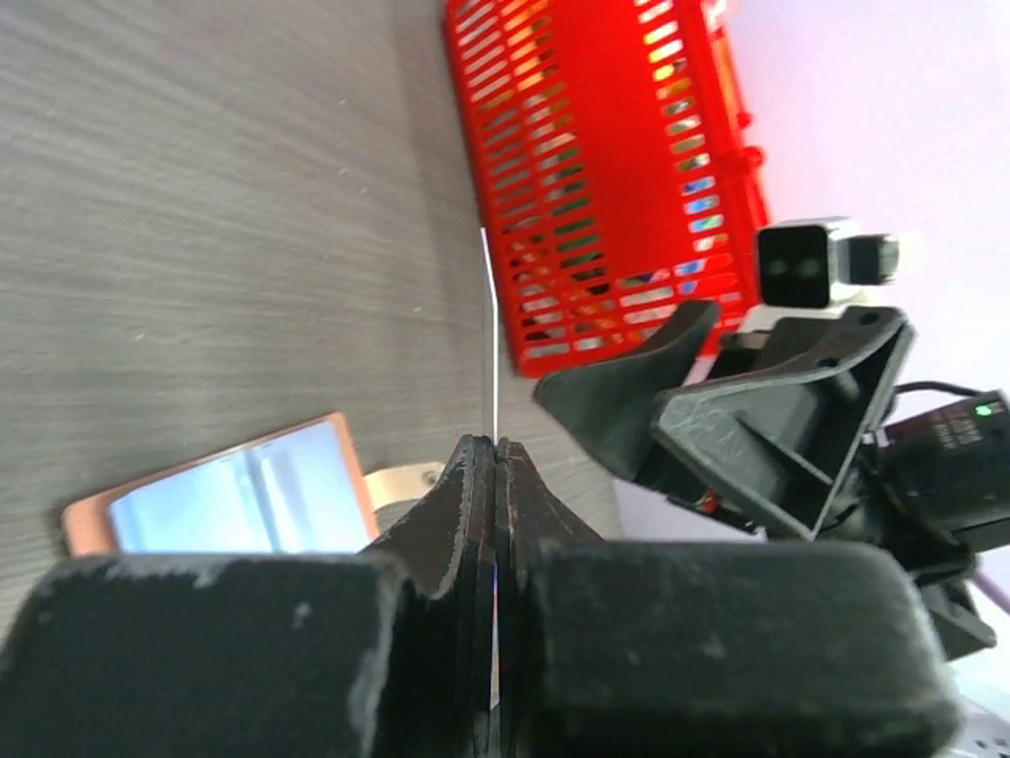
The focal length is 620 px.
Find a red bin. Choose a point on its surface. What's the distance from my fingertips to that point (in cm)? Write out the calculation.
Where the fingertips would meet: at (492, 458), depth ~ 14.9 cm
Red bin: at (616, 169), depth ~ 51.3 cm
Ahead = object depth - fingertip depth = 51.3 - 14.9 = 36.4 cm
Right of the fingertips ~ 9.4 cm
Down from the fingertips ~ -19.5 cm
Total distance = sqrt(ahead**2 + right**2 + down**2) = sqrt(36.4**2 + 9.4**2 + (-19.5)**2) = 42.4 cm
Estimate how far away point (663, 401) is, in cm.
19.6
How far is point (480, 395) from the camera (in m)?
0.514
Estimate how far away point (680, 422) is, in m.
0.198
